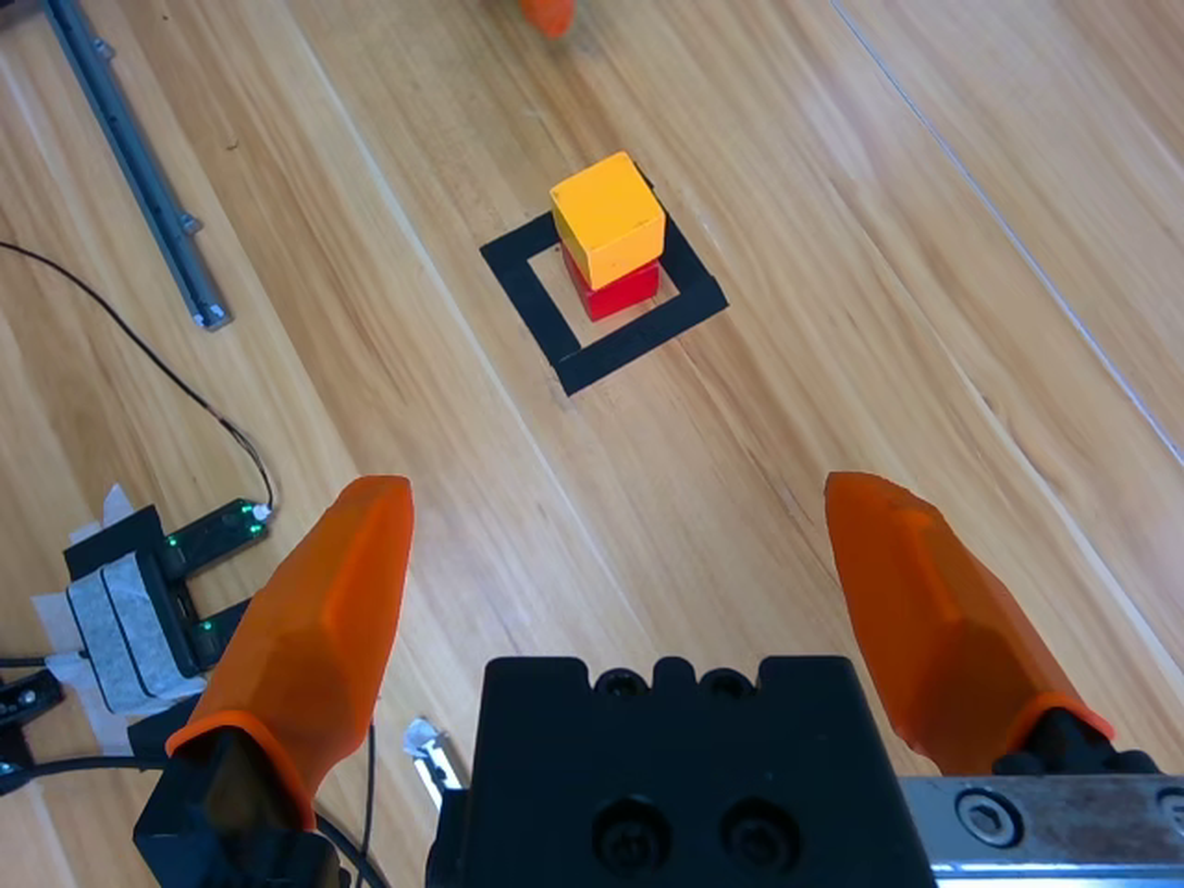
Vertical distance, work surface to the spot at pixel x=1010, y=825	0.302 m.
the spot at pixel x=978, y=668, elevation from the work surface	0.277 m.
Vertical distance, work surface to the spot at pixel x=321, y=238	0.000 m.
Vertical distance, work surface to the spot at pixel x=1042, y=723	0.286 m.
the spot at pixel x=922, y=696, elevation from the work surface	0.267 m.
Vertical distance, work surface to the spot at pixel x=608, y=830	0.310 m.
